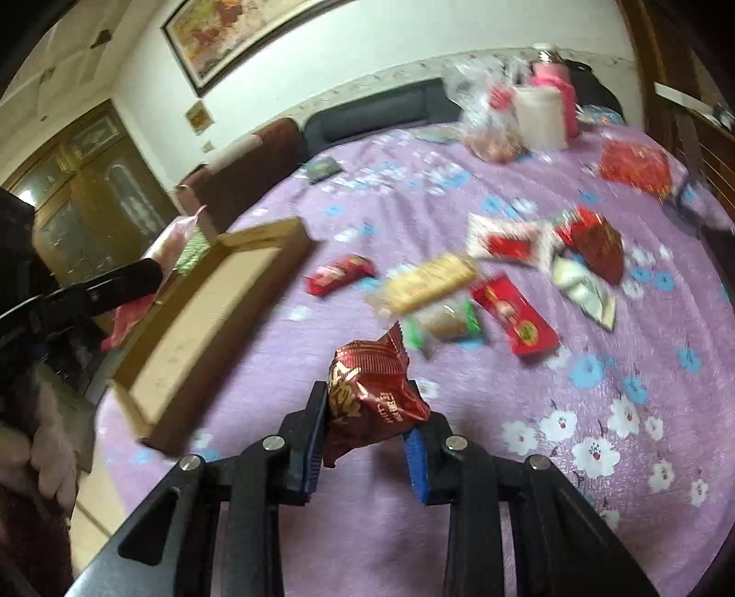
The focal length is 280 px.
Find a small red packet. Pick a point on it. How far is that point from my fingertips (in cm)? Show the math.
Where the fingertips would meet: at (365, 393), depth ≈ 12.9 cm
Small red packet: at (340, 273), depth ≈ 25.8 cm
Ahead = object depth − fingertip depth = 25.8 − 12.9 = 12.9 cm
Right of the fingertips ≈ -2.2 cm
Down from the fingertips ≈ -7.6 cm
Distance = √(ahead² + right² + down²) = √(12.9² + (-2.2)² + (-7.6)²) = 15.1 cm
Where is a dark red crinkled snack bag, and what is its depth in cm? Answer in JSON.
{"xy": [371, 395], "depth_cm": 8.9}
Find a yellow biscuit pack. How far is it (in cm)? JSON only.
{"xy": [429, 282], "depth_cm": 21.4}
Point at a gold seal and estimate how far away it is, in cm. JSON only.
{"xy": [527, 330], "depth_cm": 15.0}
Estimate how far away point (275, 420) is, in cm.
19.1
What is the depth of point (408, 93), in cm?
115.2
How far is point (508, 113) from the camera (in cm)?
28.7
